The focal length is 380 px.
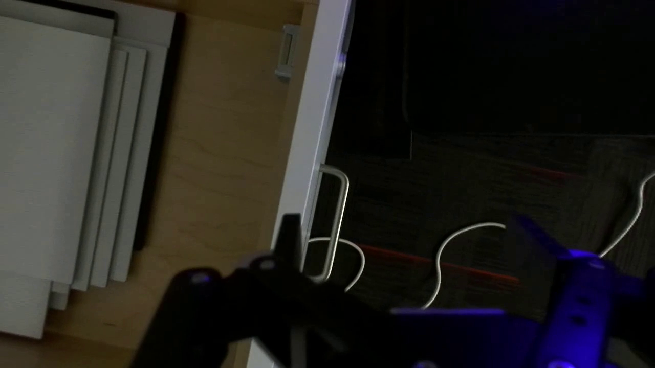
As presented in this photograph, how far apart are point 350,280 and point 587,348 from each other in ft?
3.421

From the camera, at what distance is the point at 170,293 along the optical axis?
0.331 feet

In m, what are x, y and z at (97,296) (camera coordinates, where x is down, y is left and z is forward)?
(0.112, 0.236, 0.380)

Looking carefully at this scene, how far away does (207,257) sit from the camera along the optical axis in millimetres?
373

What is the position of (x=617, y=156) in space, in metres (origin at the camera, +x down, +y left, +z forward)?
(-0.081, -0.781, 1.024)

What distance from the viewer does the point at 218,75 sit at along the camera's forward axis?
1.180 ft

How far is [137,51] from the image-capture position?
350 mm

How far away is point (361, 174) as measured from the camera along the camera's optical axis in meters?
1.065

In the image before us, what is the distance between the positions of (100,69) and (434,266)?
946 millimetres

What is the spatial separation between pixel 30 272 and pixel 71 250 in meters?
0.044

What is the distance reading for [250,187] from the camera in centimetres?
36.7

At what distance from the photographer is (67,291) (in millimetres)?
363

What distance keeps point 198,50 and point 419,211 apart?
0.827m

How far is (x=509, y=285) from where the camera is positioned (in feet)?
3.501

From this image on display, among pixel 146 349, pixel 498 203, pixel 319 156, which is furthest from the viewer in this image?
pixel 498 203

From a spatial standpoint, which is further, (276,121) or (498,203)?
(498,203)

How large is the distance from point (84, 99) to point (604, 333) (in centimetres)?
40.5

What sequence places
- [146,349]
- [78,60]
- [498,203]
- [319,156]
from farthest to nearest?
1. [498,203]
2. [78,60]
3. [319,156]
4. [146,349]

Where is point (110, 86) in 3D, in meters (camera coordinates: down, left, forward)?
(-0.093, 0.205, 0.350)

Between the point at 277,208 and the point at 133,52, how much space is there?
219 mm

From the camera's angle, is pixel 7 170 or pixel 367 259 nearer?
pixel 7 170

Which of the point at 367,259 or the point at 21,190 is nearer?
the point at 21,190

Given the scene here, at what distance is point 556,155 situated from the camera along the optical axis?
3.382 feet
